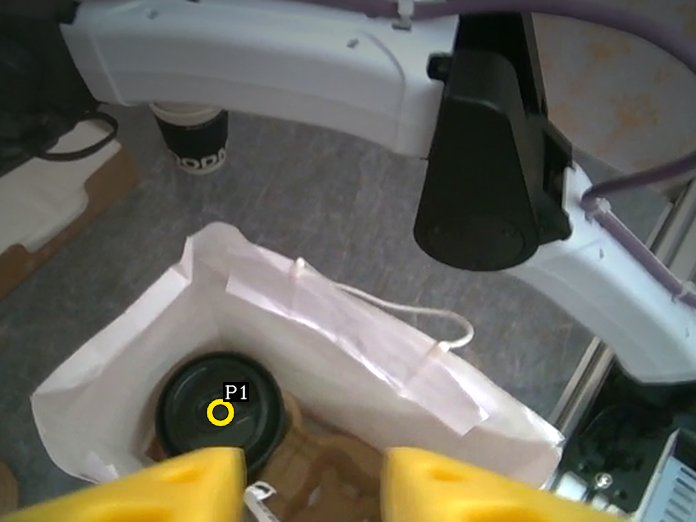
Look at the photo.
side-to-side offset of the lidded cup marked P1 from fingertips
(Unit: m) Left: 0.062 m
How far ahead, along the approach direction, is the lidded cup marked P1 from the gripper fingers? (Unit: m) 0.212 m
